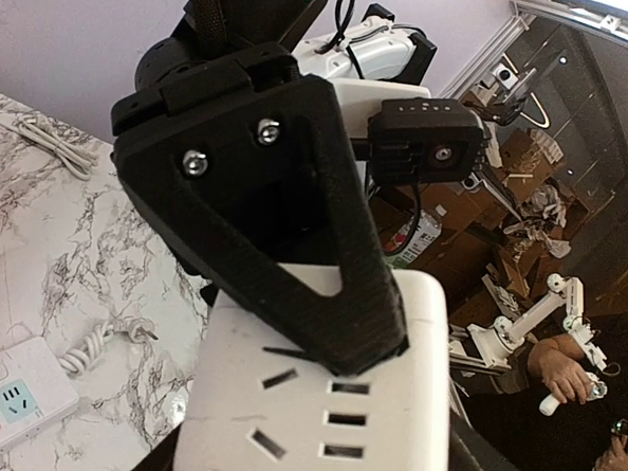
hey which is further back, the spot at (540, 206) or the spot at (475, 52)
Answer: spot at (540, 206)
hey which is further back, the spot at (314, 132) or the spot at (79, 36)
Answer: spot at (79, 36)
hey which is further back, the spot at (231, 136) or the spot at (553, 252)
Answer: spot at (553, 252)
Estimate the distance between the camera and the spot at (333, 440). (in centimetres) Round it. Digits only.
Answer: 6
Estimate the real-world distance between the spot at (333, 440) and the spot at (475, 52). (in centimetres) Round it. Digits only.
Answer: 81
